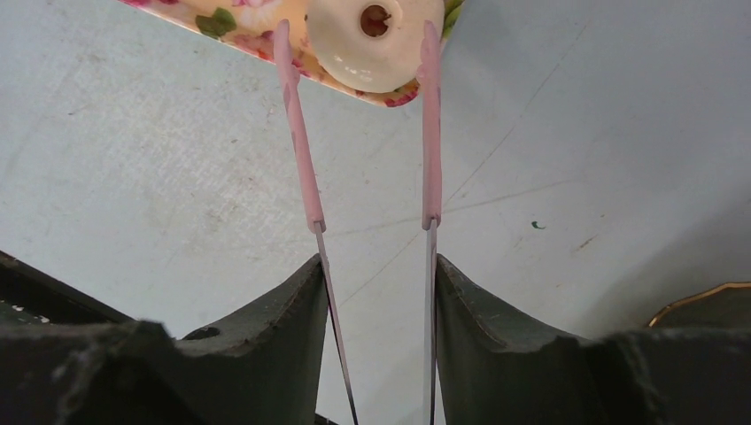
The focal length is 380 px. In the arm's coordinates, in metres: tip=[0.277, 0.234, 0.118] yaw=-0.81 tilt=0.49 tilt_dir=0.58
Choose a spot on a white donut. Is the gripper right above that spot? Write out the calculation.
White donut: at (371, 62)
Where the gripper would land: (362, 173)
Offset right in the picture ≈ 0.005 m
Offset up in the picture ≈ 0.069 m
Picture right, in the arm's axes = (cos(yaw), sin(yaw)) = (cos(-0.81), sin(-0.81)) = (0.689, -0.724)
Picture up, in the arm's axes = (-sin(yaw), cos(yaw)) = (0.724, 0.689)
Move = offset right × picture right + offset up × picture up = 0.005 × (0.689, -0.724) + 0.069 × (0.724, 0.689) = (0.053, 0.044) m
New position = tip + move = (0.277, 0.234) + (0.053, 0.044) = (0.330, 0.278) m
Distance to move = √(0.053² + 0.044²) = 0.069 m
Lined up (within 0.02 m)? 0.069 ≥ 0.02, so no
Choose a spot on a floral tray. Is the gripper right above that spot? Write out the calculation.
Floral tray: at (236, 21)
Where the gripper would land: (362, 173)
Offset right in the picture ≈ -0.066 m
Offset up in the picture ≈ 0.090 m
Picture right, in the arm's axes = (cos(yaw), sin(yaw)) = (cos(-0.81), sin(-0.81)) = (0.689, -0.724)
Picture up, in the arm's axes = (-sin(yaw), cos(yaw)) = (0.724, 0.689)
Move = offset right × picture right + offset up × picture up = -0.066 × (0.689, -0.724) + 0.090 × (0.724, 0.689) = (0.020, 0.110) m
New position = tip + move = (0.277, 0.234) + (0.020, 0.110) = (0.297, 0.344) m
Distance to move = √(0.020² + 0.110²) = 0.112 m
Lined up (within 0.02 m)? 0.112 ≥ 0.02, so no
